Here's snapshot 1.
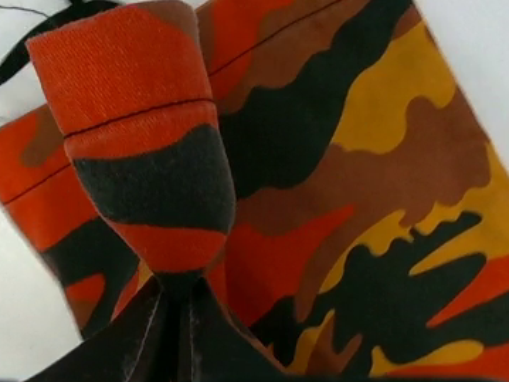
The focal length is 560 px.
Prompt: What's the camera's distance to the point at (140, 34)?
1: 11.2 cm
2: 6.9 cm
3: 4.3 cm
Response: 1

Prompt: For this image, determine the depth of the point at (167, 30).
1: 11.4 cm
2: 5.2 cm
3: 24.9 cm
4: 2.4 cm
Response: 1

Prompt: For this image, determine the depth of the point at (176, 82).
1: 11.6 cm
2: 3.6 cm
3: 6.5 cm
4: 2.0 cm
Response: 1

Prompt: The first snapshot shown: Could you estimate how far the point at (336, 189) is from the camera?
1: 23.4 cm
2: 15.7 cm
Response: 1

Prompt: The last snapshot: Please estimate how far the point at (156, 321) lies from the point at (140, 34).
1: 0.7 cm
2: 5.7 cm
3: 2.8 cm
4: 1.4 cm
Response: 2

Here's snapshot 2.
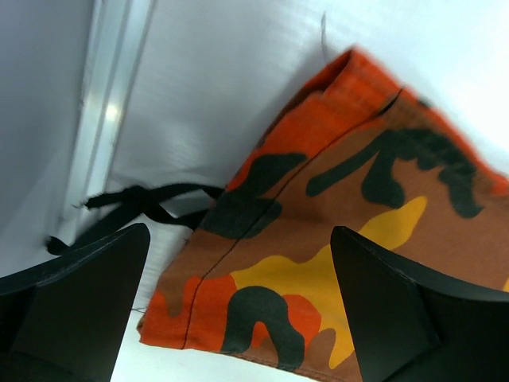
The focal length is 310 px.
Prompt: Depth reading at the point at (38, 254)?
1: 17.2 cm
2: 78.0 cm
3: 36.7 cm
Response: 1

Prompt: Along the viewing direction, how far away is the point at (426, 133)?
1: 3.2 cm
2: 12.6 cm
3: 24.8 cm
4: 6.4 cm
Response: 2

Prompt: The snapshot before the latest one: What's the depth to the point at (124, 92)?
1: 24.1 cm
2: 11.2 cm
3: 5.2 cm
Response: 2

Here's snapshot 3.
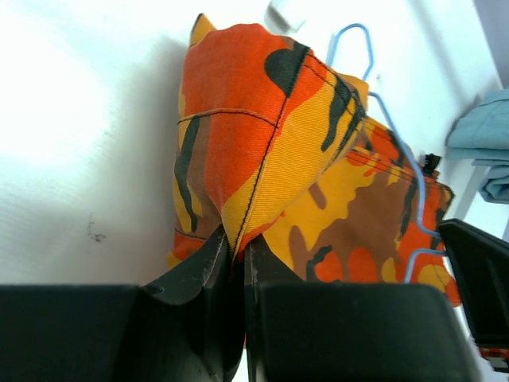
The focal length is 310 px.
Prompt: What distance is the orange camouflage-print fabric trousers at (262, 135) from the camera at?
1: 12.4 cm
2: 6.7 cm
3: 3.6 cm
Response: 1

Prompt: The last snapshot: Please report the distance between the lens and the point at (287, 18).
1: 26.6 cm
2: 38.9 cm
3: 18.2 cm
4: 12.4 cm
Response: 1

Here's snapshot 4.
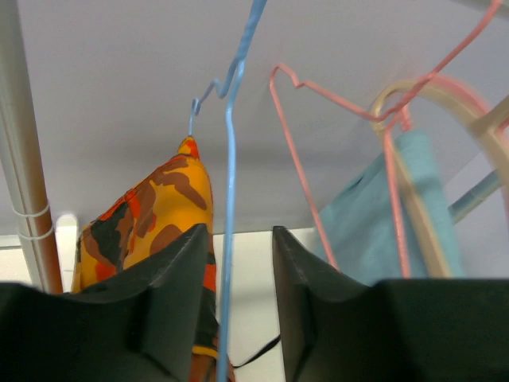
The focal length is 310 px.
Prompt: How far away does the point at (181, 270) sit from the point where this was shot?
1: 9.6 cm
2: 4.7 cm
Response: 1

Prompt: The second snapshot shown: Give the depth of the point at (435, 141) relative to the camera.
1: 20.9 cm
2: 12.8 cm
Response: 2

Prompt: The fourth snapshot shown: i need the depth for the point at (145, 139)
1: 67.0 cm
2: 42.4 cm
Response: 2

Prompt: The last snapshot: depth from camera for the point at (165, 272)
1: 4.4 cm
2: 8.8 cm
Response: 2

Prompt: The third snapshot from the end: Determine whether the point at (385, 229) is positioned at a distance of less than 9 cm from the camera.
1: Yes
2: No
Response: 2

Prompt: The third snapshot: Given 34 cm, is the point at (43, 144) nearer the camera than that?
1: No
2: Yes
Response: 2

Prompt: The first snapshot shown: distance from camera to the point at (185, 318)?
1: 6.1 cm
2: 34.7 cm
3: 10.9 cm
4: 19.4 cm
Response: 3

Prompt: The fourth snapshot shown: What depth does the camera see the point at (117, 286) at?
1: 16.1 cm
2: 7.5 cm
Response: 2

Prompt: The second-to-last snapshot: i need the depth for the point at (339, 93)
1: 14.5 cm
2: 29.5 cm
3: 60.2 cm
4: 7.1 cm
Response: 1

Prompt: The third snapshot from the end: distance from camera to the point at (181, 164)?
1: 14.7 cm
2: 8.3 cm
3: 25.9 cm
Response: 1

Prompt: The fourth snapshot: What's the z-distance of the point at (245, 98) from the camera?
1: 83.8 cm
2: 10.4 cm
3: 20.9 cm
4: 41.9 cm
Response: 4

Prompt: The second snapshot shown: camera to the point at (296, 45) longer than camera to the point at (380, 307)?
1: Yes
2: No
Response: 1

